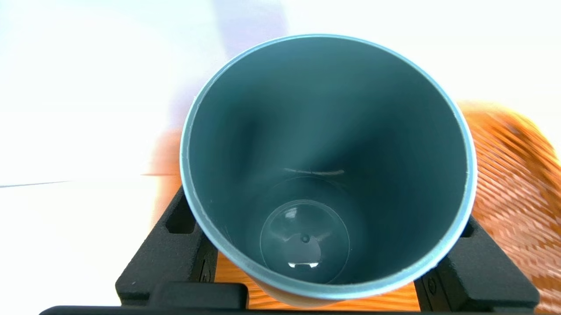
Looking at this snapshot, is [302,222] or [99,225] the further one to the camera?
[99,225]

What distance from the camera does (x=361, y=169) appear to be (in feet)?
0.440

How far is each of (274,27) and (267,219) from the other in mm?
332

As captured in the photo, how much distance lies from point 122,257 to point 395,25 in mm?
446

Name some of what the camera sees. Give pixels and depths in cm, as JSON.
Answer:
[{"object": "orange basket", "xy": [517, 175], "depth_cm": 26.4}, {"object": "blue-grey cup", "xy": [328, 153], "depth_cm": 14.3}]

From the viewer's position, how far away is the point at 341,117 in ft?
0.396

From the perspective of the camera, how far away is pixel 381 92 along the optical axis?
0.101m

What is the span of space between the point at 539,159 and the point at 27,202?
20.70 inches

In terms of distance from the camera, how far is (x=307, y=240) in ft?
0.498

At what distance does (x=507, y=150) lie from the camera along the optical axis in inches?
10.61

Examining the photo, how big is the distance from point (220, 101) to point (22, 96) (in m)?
0.427

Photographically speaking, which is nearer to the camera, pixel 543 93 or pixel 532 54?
pixel 543 93

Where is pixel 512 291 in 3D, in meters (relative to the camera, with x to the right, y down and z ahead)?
(0.052, 0.030, 0.064)

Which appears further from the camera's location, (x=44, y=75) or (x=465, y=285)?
(x=44, y=75)

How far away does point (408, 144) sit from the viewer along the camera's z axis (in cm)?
9.9

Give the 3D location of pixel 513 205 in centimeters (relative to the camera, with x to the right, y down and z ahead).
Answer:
(21.1, 4.3, 25.7)

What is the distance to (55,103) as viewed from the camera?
1.180 ft

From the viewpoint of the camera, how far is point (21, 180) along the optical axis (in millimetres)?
316
